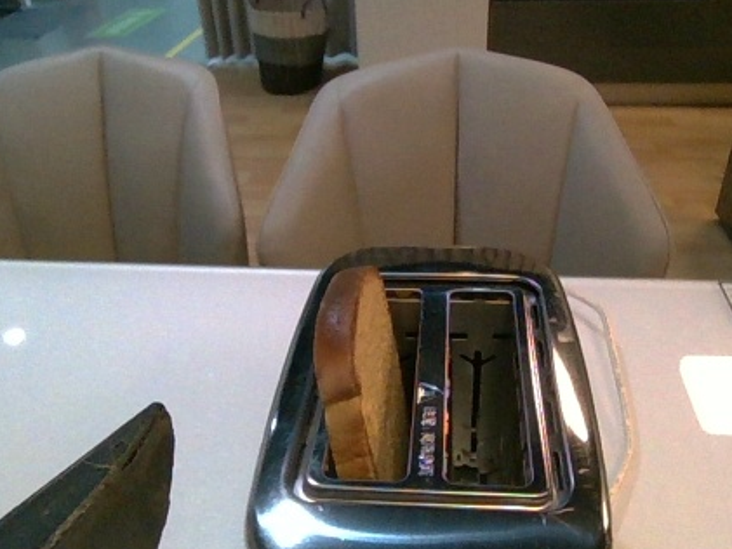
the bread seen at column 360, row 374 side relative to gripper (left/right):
left
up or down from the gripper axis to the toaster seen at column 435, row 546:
down
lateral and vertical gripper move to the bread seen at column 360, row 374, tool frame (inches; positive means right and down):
-1.0, 4.9
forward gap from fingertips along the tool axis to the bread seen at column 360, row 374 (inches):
6.8
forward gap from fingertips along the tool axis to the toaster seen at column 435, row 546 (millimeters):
105
